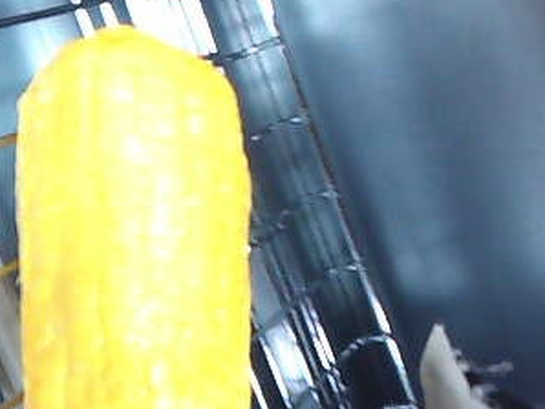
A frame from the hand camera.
The vector from the point at (138, 258) to the corn at (132, 349) has a length of 13 millimeters.
From where the picture was taken, the corn at (132, 349) is about 113 millimeters away.
Between the point at (408, 150) and the point at (233, 322), the object deeper in the scene is the point at (408, 150).
The distance from the point at (408, 150) to the point at (262, 13) is 75 millimeters.
